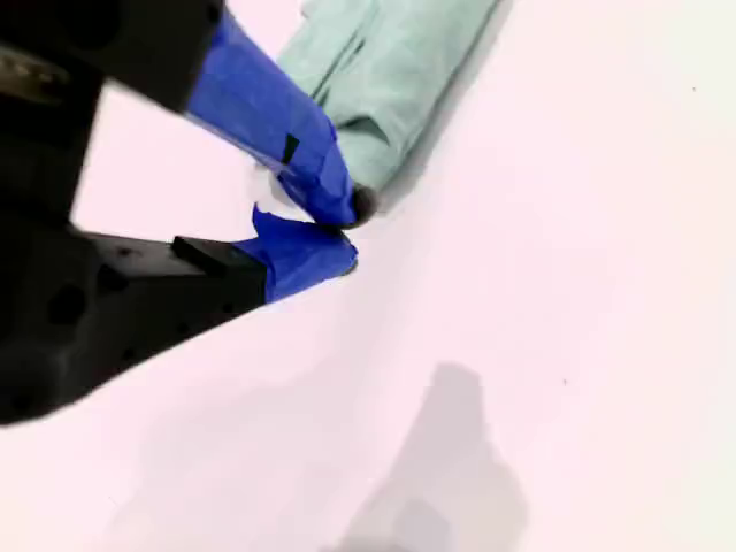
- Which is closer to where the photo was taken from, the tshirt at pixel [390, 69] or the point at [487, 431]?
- The point at [487, 431]
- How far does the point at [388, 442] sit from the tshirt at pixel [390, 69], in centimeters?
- Roughly 14.7 cm
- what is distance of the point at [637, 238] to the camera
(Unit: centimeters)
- Roughly 15.6 cm
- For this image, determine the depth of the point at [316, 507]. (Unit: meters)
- Roughly 0.163 m
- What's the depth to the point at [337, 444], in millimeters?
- Roughly 170 mm
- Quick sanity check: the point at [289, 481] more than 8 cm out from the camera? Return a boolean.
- True
